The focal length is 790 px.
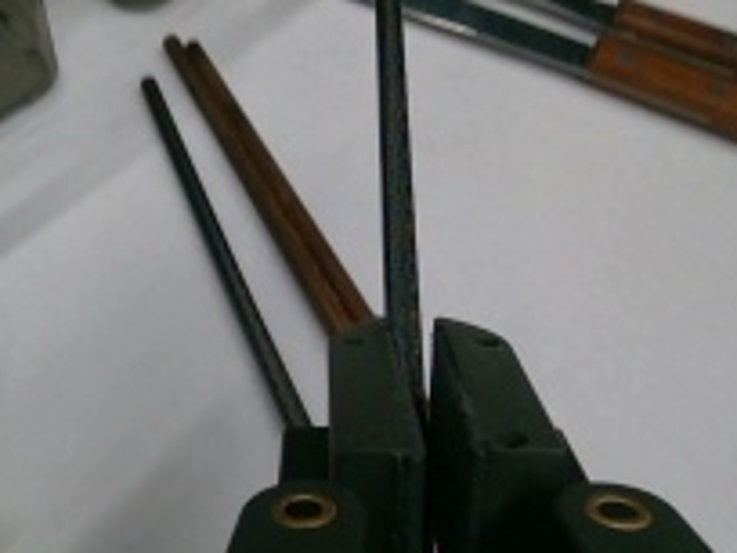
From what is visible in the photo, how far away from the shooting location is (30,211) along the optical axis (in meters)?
0.190

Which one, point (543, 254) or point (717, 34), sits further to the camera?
point (717, 34)

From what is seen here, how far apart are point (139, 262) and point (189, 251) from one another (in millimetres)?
12

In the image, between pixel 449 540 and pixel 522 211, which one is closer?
pixel 449 540

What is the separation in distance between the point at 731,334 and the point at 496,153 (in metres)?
0.079

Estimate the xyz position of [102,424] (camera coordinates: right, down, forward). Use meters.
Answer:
(-0.057, 0.032, 0.163)

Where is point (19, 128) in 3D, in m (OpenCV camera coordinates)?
(-0.091, -0.038, 0.203)

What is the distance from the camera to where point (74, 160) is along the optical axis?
7.89 inches

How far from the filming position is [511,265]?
0.204m

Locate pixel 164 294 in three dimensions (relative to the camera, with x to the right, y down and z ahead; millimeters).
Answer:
(-48, 4, 183)

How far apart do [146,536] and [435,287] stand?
0.090 metres

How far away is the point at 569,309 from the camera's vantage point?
0.199 meters

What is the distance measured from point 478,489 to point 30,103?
0.178 m

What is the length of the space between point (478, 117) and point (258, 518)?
0.181 meters

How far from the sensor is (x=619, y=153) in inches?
9.17

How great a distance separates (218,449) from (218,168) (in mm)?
78

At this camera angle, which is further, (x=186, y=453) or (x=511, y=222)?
(x=511, y=222)

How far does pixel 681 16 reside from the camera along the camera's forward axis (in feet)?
0.832

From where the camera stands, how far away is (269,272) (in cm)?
19.2

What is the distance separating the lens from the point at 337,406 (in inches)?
3.42

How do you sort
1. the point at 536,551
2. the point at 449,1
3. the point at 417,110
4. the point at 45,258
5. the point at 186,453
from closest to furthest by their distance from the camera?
1. the point at 536,551
2. the point at 186,453
3. the point at 45,258
4. the point at 417,110
5. the point at 449,1

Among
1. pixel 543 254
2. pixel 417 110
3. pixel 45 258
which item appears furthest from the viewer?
pixel 417 110

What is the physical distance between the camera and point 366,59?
238 millimetres
